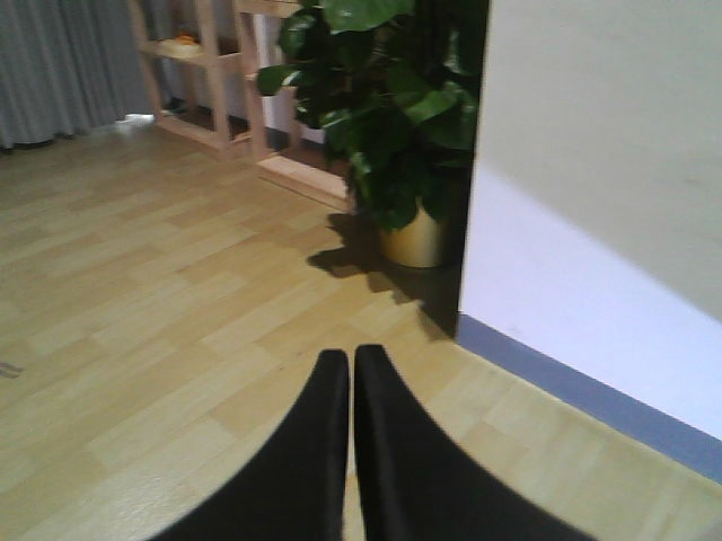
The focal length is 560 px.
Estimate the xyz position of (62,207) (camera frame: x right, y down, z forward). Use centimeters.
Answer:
(-119.9, -16.7, 235.0)

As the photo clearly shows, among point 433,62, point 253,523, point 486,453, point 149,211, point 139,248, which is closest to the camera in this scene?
point 253,523

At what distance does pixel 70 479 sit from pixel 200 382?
0.358 m

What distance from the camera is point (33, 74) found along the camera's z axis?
285.3 centimetres

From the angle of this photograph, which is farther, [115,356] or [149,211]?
[149,211]

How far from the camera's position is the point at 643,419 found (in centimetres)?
125.7

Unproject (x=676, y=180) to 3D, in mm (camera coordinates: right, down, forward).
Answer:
(590, -121, 1020)

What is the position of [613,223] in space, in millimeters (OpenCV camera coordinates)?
(529, -48, 1134)

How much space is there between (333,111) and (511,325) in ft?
2.462

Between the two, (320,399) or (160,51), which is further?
(160,51)

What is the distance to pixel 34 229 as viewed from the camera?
2184mm

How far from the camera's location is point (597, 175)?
3.667ft

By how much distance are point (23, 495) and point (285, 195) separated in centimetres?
155.6

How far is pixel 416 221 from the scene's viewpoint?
178.9 cm

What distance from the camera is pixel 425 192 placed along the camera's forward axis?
166.2 cm

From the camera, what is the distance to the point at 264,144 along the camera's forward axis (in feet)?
8.775

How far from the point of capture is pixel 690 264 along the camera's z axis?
1.059 meters

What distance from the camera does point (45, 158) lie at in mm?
2852

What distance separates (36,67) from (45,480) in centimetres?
240.6

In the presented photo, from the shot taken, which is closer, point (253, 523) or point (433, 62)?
point (253, 523)

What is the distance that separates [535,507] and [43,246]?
7.565 feet

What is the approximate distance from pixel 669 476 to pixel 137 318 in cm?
143.0

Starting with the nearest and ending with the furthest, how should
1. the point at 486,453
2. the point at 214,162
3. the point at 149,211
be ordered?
the point at 486,453 < the point at 149,211 < the point at 214,162
